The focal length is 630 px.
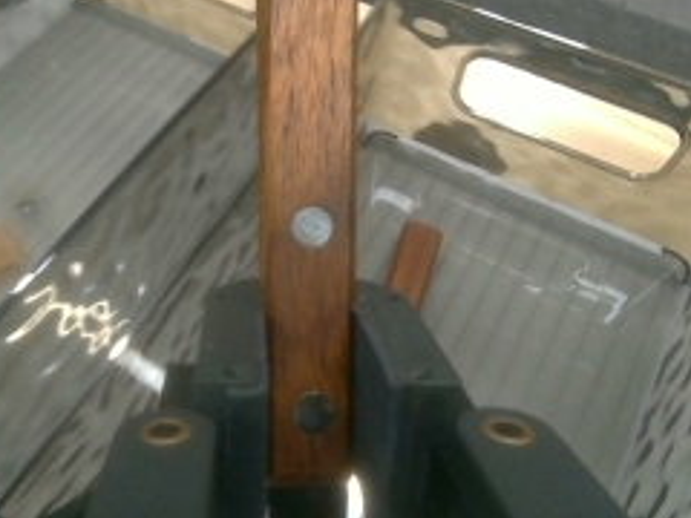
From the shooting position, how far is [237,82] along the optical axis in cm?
22.6

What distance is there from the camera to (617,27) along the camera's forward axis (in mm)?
1462

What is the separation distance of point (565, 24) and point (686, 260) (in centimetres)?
131.2

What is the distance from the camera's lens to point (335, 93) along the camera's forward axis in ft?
0.29

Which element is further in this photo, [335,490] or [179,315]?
[179,315]

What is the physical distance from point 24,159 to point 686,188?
0.28 meters

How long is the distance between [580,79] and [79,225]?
0.601 feet

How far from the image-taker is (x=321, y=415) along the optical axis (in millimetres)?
87

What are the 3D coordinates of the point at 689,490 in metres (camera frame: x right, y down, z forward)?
(0.094, 0.064, 0.186)

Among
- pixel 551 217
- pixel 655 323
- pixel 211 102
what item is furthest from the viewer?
pixel 551 217

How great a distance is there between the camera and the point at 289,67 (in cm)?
8.8

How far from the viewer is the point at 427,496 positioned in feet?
0.25

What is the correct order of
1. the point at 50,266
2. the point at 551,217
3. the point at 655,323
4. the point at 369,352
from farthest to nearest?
1. the point at 551,217
2. the point at 655,323
3. the point at 50,266
4. the point at 369,352

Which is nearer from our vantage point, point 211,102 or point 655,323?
point 211,102

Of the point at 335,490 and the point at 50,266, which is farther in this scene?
the point at 50,266

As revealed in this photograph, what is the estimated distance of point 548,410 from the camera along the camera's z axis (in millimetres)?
247

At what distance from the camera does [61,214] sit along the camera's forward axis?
26.5 centimetres

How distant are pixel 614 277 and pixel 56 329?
0.732 feet

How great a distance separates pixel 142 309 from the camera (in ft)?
0.79

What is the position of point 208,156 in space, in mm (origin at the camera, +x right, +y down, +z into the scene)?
(-52, -39, 234)

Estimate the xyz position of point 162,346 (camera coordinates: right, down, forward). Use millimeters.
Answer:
(-73, 35, 241)

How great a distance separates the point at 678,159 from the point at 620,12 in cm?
140.6

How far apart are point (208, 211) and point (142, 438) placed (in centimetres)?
20.1
